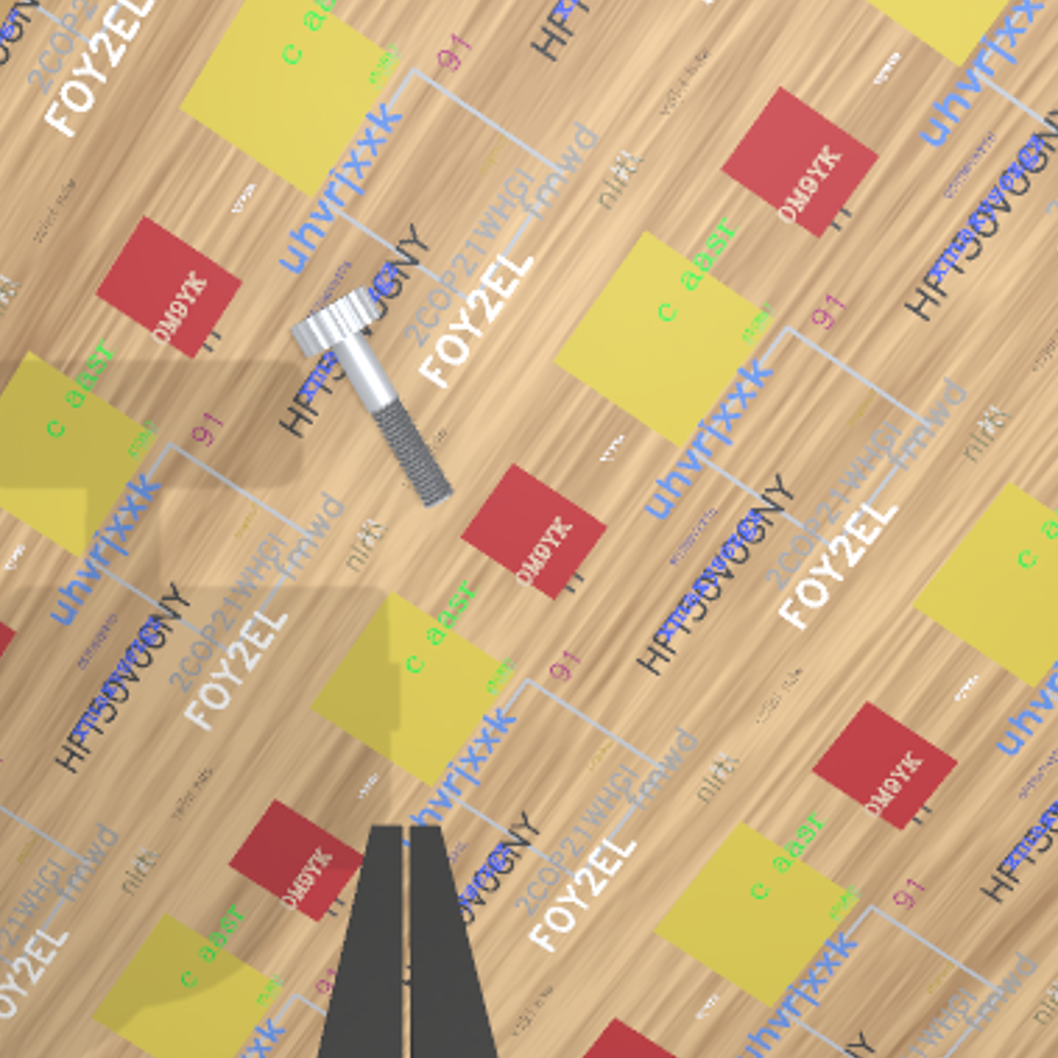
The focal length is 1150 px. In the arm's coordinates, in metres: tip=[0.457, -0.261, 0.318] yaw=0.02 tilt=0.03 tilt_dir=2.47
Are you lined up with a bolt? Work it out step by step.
Bolt: pixel (372, 386)
Spot straight below the gripper: (424, 419)
Error right in the image ≈ -0.018 m
Error up in the image ≈ 0.014 m
Image right, in the arm's axes = (cos(yaw), sin(yaw)) = (cos(0.02), sin(0.02)) = (1.000, 0.020)
Image up, in the arm's axes = (-sin(yaw), cos(yaw)) = (-0.020, 1.000)
Move = error right · image right + error up · image up = -0.018 · (1.000, 0.020) + 0.014 · (-0.020, 1.000) = (-0.018, 0.014) m
Goal = tip + move = (0.457, -0.261) + (-0.018, 0.014) = (0.439, -0.247) m
Distance to move = √((-0.018)² + 0.014²) = 0.023 m
Lined up (within 0.02 m)? 0.023 ≥ 0.02, so no
